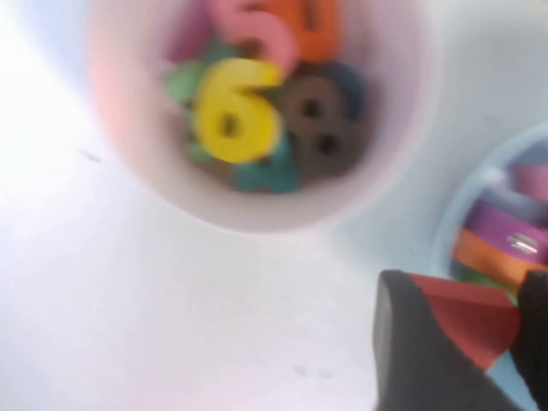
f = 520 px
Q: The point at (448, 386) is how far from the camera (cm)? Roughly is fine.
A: 7
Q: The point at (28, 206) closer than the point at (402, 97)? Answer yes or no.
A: No.
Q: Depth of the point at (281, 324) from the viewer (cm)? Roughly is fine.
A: 24
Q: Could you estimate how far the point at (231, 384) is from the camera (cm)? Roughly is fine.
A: 25
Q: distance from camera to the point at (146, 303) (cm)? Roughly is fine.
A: 25
